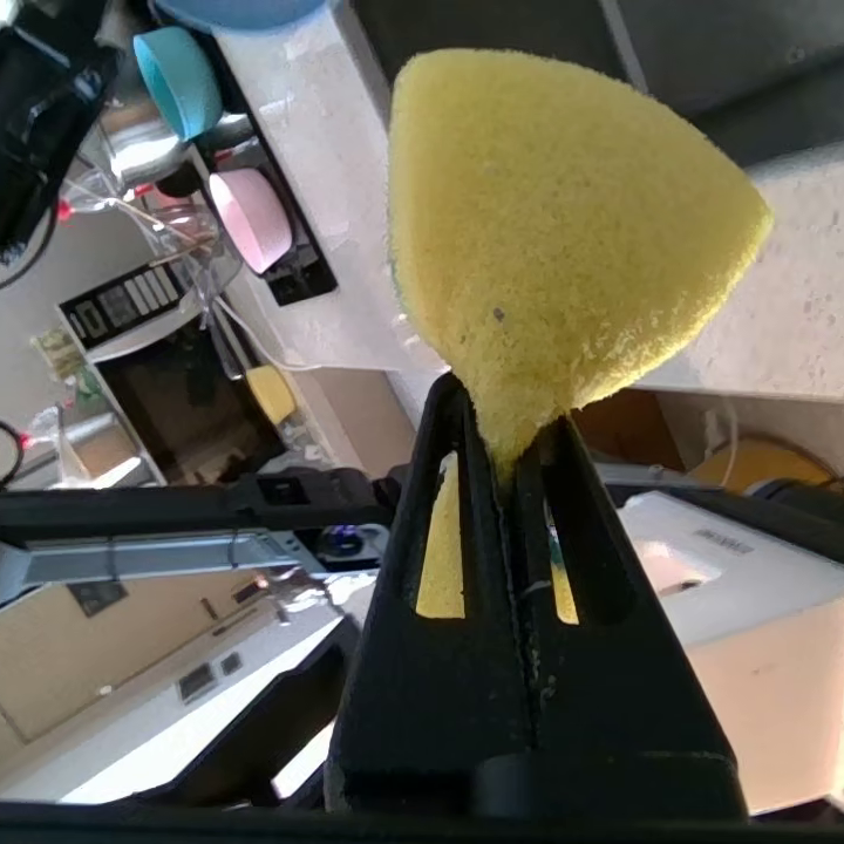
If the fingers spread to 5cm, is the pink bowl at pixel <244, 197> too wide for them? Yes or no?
yes
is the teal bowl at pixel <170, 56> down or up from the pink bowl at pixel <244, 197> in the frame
up
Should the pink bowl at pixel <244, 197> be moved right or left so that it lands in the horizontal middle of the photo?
right
